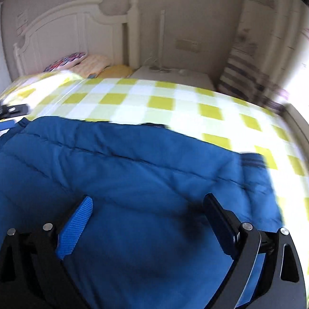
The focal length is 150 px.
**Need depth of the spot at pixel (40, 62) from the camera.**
About 91.5 centimeters

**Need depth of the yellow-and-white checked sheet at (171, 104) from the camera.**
About 30.4 centimeters

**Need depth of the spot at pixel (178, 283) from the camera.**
About 7.5 centimeters

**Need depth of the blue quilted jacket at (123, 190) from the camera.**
About 12.3 centimeters

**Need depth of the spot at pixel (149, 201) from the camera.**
About 11.9 centimeters

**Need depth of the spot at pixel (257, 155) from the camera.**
About 17.8 centimeters

